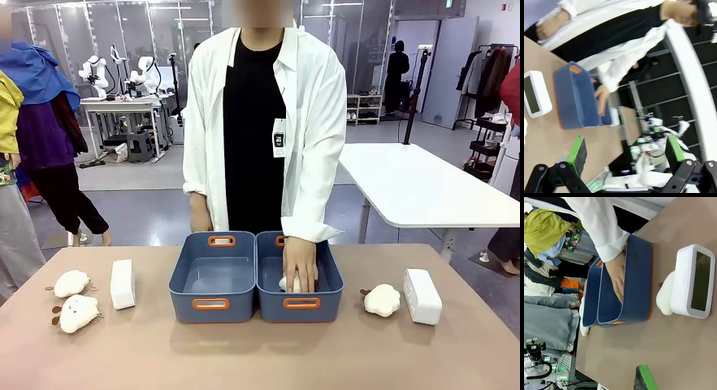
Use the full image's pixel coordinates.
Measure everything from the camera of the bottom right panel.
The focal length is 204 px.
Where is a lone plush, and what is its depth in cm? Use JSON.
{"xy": [667, 296], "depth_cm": 40.2}
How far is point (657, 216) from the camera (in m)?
0.592
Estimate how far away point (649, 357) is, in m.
0.541
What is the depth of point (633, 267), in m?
0.552
